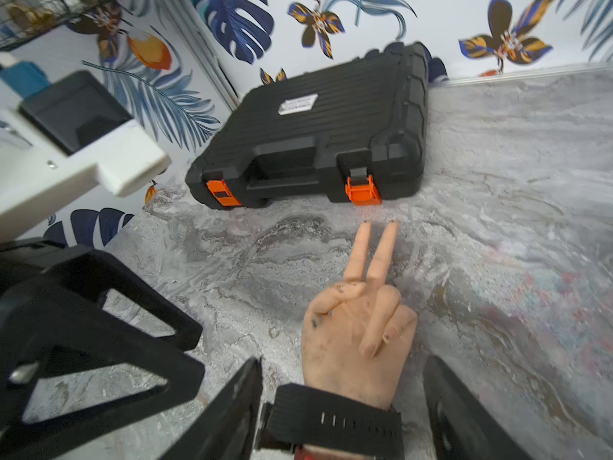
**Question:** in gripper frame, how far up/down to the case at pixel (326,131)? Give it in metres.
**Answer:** Move 0.038m up.

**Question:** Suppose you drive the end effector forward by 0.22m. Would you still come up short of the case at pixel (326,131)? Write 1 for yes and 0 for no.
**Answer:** 1

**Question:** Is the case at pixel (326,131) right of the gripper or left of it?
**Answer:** Left, no doubt.

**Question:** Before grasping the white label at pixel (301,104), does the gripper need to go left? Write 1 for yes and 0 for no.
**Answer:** 1

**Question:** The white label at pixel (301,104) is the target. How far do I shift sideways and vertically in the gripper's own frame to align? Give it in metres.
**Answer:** Move the gripper 0.075m left and 0.064m up.

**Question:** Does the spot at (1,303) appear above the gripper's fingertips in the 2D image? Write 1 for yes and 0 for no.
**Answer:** 1.

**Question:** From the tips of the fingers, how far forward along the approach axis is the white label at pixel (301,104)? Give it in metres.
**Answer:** About 0.395m.

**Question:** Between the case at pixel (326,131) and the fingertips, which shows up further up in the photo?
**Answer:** In the photo, the case at pixel (326,131) appears further up.

